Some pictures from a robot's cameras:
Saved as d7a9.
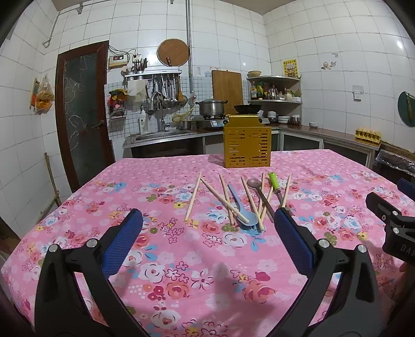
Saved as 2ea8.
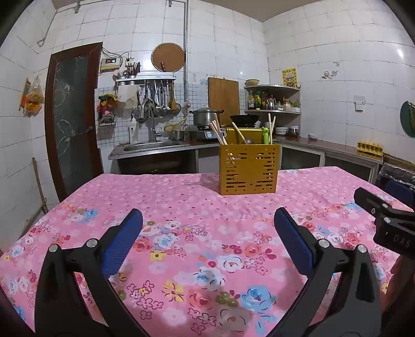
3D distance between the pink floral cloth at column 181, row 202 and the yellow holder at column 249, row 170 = 183 millimeters.
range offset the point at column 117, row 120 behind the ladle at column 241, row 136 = 915 millimeters.
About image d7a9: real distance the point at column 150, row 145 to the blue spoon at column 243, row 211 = 1053 millimeters.
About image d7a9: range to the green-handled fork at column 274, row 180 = 370 millimeters.
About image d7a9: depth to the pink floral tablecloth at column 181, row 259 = 188 millimeters.
